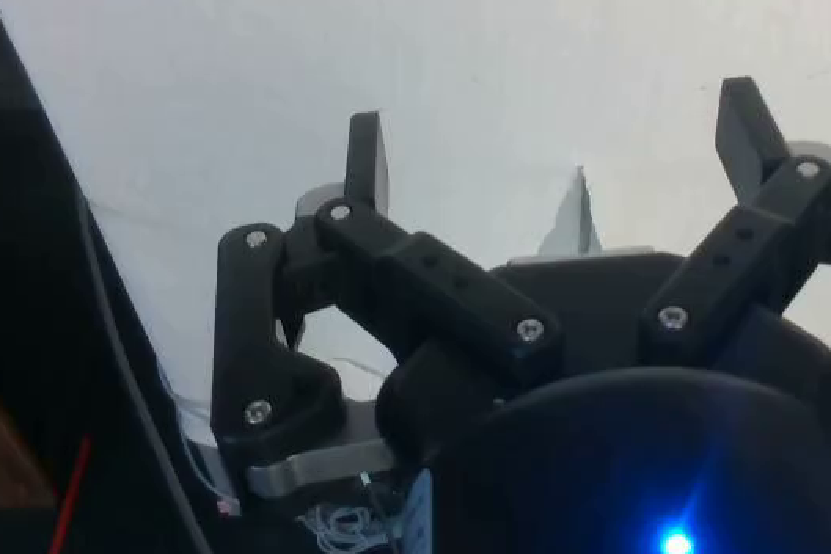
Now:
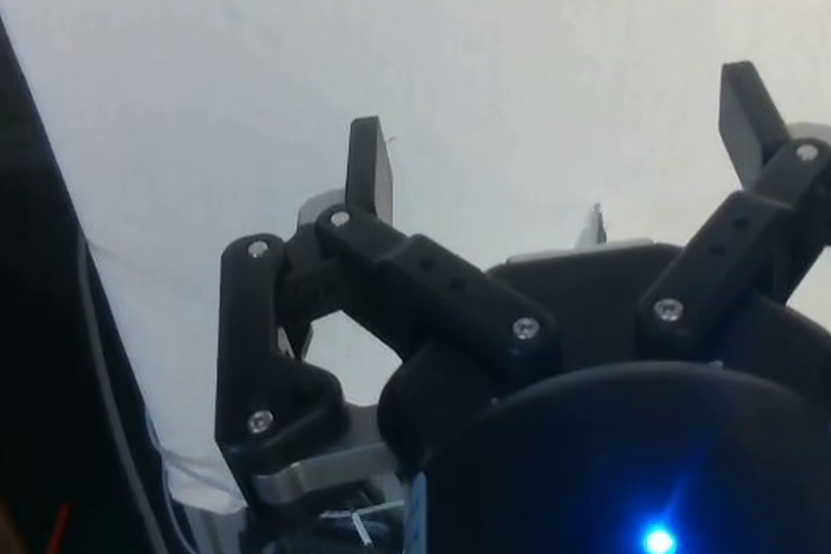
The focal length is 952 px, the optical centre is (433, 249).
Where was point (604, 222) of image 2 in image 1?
[586, 182]
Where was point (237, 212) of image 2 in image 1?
[234, 181]
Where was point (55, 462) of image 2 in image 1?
[73, 398]
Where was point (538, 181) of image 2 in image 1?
[522, 147]
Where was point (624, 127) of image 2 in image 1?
[604, 96]
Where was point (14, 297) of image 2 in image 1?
[23, 238]
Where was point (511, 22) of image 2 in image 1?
[491, 1]
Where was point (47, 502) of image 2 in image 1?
[68, 438]
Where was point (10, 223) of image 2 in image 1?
[13, 164]
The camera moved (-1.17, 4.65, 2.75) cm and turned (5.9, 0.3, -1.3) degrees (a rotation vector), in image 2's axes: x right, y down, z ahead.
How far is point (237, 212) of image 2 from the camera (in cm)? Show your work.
In image 1: (234, 181)
Lens distortion: small
Corrected for the turn = (234, 181) rotated by (-5.9, -0.3, 1.3) degrees = (230, 275)
Shift in y = 275 − 212 = 63 px
Pixels from centre = 275 − 249 = 26 px
Depth = (focal length × move down − pixels from centre × move ahead) / shift = (952 × 4.65 − 26 × 2.75) / 63 = (4426.8 − 71.5) / 63 = 4355.3 / 63 = 69.1 cm
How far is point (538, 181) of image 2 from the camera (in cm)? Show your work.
In image 1: (522, 147)
Lens distortion: small
Corrected for the turn = (522, 147) rotated by (-5.9, -0.3, 1.3) degrees = (518, 247)
Shift in y = 247 − 181 = 66 px
Pixels from centre = 247 − 249 = -2 px
Depth = (focal length × move down − pixels from centre × move ahead) / shift = (952 × 4.65 − (-2) × 2.75) / 66 = (4426.8 − (-5.5)) / 66 = 4432.3 / 66 = 67.2 cm
